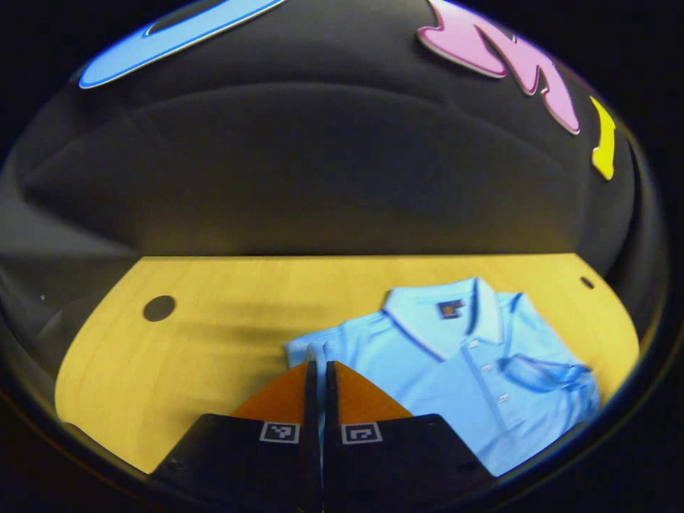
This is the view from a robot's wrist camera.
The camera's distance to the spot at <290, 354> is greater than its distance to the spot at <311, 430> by 12.6 centimeters.
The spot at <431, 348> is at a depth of 19.8 centimeters.
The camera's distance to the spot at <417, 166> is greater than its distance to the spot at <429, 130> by 3.5 centimeters.
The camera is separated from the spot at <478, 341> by 20.0 centimeters.
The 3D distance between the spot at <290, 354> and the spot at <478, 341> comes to 19.4 centimeters.
